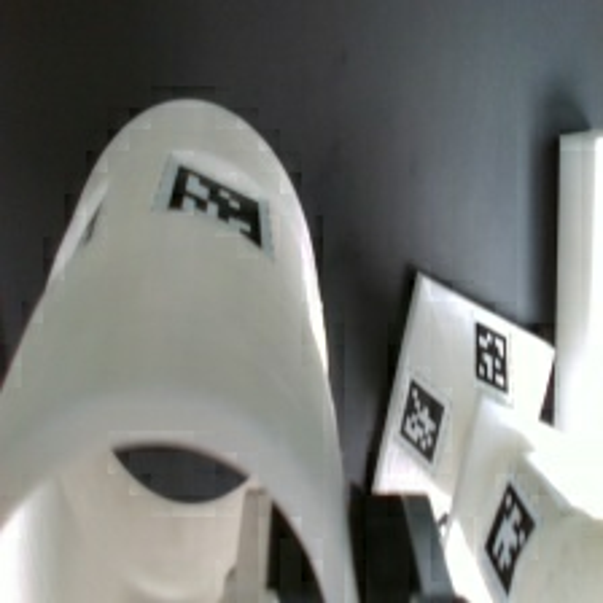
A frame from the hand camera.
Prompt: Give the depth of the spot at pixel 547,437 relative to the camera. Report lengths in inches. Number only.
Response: 7.9

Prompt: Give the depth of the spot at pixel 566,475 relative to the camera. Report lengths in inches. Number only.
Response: 7.4

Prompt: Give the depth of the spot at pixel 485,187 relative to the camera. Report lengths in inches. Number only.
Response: 9.7

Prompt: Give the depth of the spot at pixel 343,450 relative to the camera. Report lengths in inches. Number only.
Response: 10.2

